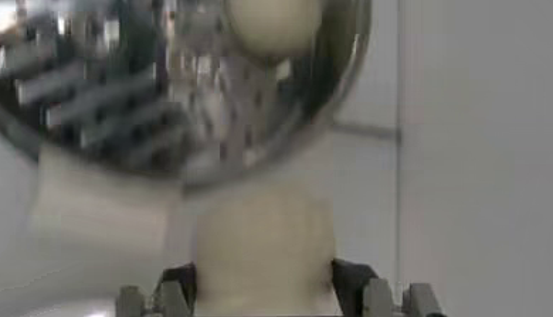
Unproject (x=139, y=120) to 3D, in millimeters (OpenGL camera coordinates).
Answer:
(-101, 28, -339)

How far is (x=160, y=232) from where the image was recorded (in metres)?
0.288

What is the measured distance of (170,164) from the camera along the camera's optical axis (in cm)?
34.5

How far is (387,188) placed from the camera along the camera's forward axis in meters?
0.595

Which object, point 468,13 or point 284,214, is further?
point 468,13

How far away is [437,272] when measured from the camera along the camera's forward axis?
0.524m

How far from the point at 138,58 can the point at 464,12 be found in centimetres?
40.4

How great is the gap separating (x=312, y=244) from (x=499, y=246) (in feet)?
1.006

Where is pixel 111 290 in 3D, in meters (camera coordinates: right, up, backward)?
(-0.163, -0.130, -0.446)

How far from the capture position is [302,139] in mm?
300

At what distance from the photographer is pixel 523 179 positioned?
1.492 feet

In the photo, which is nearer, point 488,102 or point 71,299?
point 71,299

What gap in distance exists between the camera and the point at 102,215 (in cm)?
27.3

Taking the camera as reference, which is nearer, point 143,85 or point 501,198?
point 143,85

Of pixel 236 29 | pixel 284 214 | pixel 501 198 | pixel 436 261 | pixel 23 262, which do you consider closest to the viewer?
pixel 284 214

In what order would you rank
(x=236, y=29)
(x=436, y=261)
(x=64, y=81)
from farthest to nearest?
1. (x=436, y=261)
2. (x=236, y=29)
3. (x=64, y=81)

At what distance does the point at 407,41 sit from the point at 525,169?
25.0cm

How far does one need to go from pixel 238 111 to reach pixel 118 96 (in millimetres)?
93

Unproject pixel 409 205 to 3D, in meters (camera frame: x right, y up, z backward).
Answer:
(0.160, -0.058, -0.579)

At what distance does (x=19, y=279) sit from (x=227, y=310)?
0.295 metres

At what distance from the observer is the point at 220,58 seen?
0.371 meters

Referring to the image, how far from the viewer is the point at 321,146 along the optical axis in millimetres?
567

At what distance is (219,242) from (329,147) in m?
0.359
